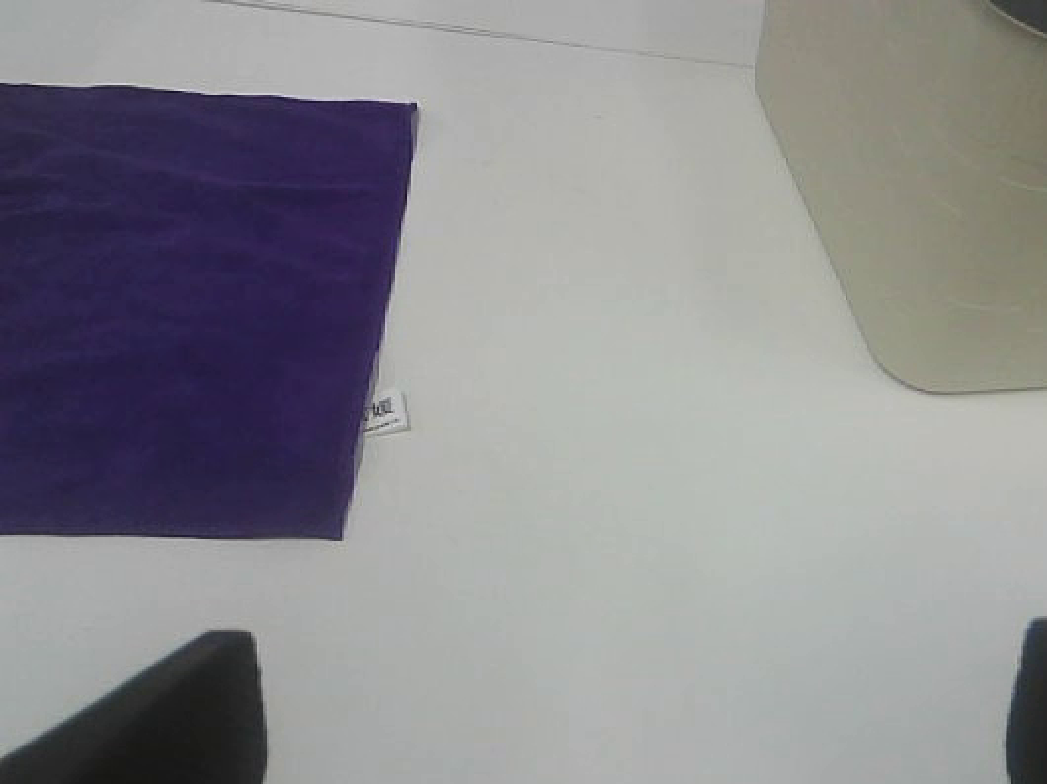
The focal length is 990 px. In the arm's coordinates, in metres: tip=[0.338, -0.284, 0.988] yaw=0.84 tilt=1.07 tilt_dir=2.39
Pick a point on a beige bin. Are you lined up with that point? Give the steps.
Beige bin: at (1028, 198)
Going straight down, the gripper lands: below the picture
Error right in the picture ≈ 0.166 m
Error up in the picture ≈ 0.271 m
Picture right, in the arm's axes = (cos(yaw), sin(yaw)) = (cos(0.84), sin(0.84)) = (0.667, 0.745)
Picture up, in the arm's axes = (-sin(yaw), cos(yaw)) = (-0.745, 0.667)
Move = error right · picture right + error up · picture up = 0.166 · (0.667, 0.745) + 0.271 · (-0.745, 0.667) = (-0.091, 0.304) m
Target = tip + move = (0.338, -0.284) + (-0.091, 0.304) = (0.247, 0.020) m
Length of the move = √((-0.091)² + 0.304²) = 0.317 m
Lined up (within 0.02 m)? 0.317 ≥ 0.02, so no
